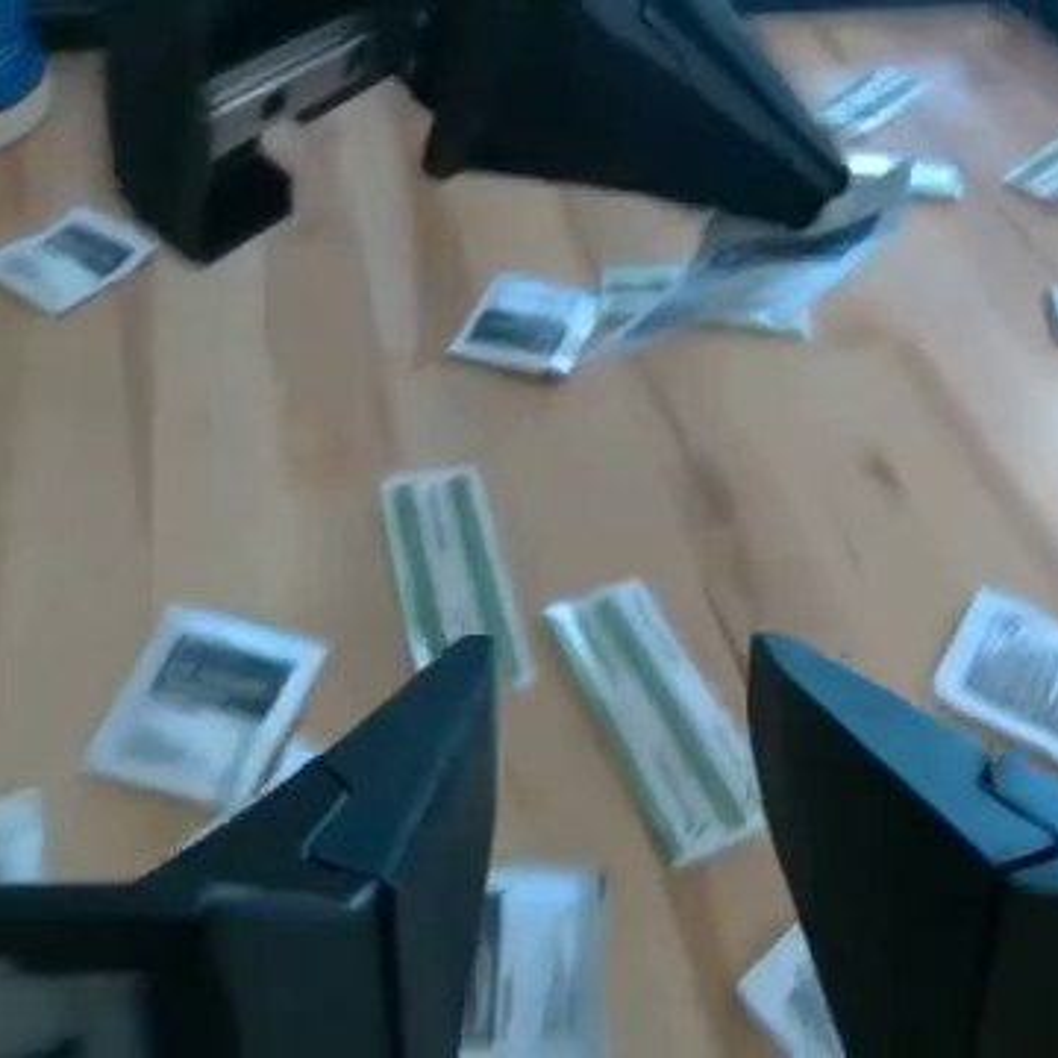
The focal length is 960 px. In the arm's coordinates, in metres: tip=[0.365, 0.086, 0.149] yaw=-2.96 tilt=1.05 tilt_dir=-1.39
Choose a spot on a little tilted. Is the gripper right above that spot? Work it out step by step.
Little tilted: at (762, 263)
Spot straight below the gripper: (595, 1016)
Gap right in the image ≈ 0.029 m
Gap up in the image ≈ 0.104 m
Image right, in the arm's axes = (cos(yaw), sin(yaw)) = (cos(-2.96), sin(-2.96)) = (-0.984, -0.181)
Image up, in the arm's axes = (-sin(yaw), cos(yaw)) = (0.181, -0.984)
Move = gap right × image right + gap up × image up = 0.029 × (-0.984, -0.181) + 0.104 × (0.181, -0.984) = (-0.010, -0.108) m
Target = tip + move = (0.365, 0.086) + (-0.010, -0.108) = (0.355, -0.022) m
Distance to move = √((-0.010)² + (-0.108)²) = 0.108 m
Lined up (within 0.02 m)? 0.108 ≥ 0.02, so no
